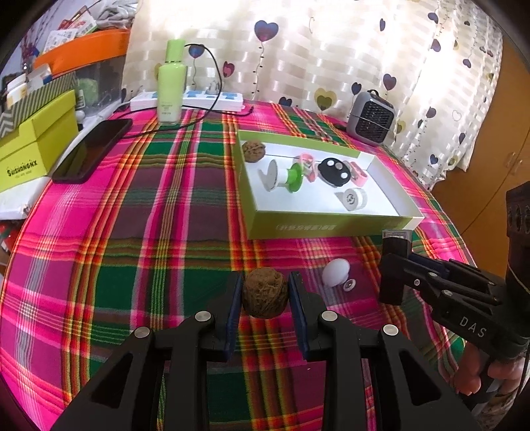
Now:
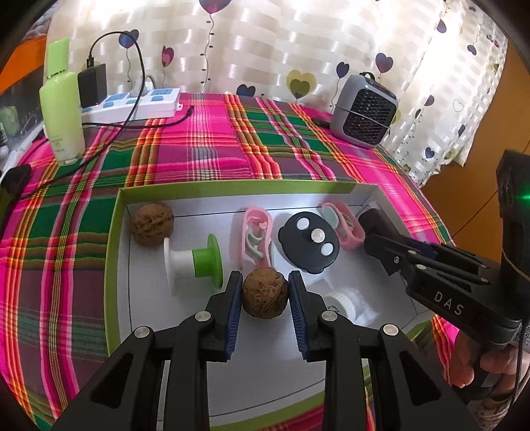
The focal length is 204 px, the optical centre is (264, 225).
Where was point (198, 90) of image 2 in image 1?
[250, 97]
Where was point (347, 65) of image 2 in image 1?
[359, 85]
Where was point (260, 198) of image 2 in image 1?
[307, 150]
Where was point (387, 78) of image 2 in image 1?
[392, 94]
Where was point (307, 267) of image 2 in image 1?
[334, 182]
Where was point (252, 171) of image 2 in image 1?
hidden
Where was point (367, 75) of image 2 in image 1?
[372, 91]
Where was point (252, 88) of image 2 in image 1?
[290, 100]
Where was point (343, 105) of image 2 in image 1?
[354, 113]
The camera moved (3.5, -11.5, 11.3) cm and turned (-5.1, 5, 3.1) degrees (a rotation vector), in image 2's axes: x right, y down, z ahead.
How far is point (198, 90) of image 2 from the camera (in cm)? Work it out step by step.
In image 1: (250, 97)
Lens distortion: too large to triangulate
Depth by eye ≈ 34.6 cm
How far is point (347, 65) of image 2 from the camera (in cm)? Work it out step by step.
In image 1: (359, 85)
Lens distortion: too large to triangulate
Depth by eye ≈ 35.4 cm
